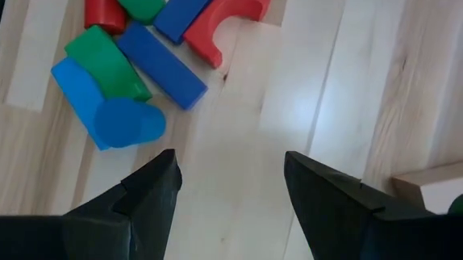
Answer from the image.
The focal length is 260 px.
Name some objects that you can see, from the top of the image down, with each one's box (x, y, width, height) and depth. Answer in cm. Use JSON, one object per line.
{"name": "blue rectangular block", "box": [117, 22, 90, 88], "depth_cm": 19.7}
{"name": "green block", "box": [65, 26, 87, 76], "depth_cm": 19.3}
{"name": "blue rectangular block", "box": [52, 57, 57, 93], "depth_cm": 20.0}
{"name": "wooden box", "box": [391, 162, 72, 52], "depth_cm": 16.9}

